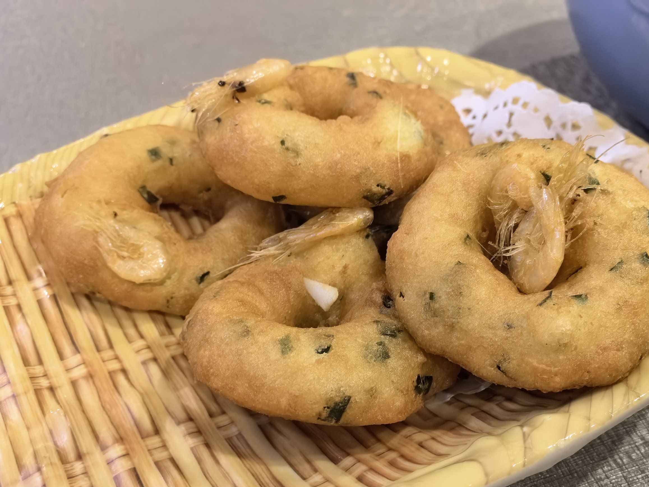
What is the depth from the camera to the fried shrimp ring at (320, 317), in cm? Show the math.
Edges: (194, 374), (385, 269)
True size across the view: about 7.4 cm
Apparent size = sqrt((385 - 194)^2 + (374 - 269)^2) = 218 px
Focal length: about 600 px
Depth = focal length * true size / apparent size = 600 * 7.4 / 218 = 20.4 cm
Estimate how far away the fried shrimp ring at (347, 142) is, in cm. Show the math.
Edges: (189, 101), (470, 144)
True size across the view: about 10.9 cm
Apparent size = sqrt((470 - 189)^2 + (144 - 101)^2) = 284 px
Depth = focal length * true size / apparent size = 600 * 10.9 / 284 = 23.0 cm
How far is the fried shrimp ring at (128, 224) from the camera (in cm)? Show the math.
Edges: (68, 287), (208, 163)
True size across the view: about 7.6 cm
Apparent size = sqrt((208 - 68)^2 + (287 - 163)^2) = 187 px
Depth = focal length * true size / apparent size = 600 * 7.6 / 187 = 24.4 cm
